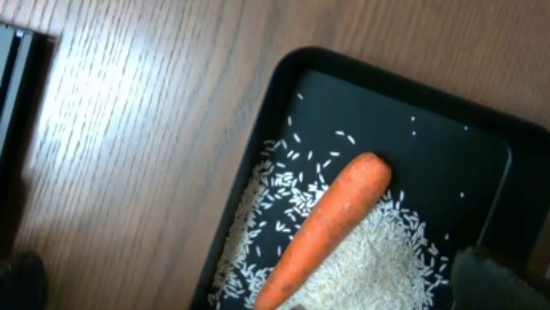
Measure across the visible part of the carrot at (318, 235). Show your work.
True span ≈ 2.6 cm
Endpoints: (303, 223), (334, 248)
Span in the image = √((334 - 303)² + (248 - 223)²) = 40 px
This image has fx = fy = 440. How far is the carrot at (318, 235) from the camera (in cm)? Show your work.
Depth = focal length × true span / span in the image = 440 × 2.6 / 40 = 28.6 cm
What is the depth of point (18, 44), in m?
0.29
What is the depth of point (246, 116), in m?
0.30
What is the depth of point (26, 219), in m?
0.32
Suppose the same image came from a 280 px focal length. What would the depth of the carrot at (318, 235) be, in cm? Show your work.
Depth = focal length × true span / span in the image = 280 × 2.6 / 40 = 18.2 cm
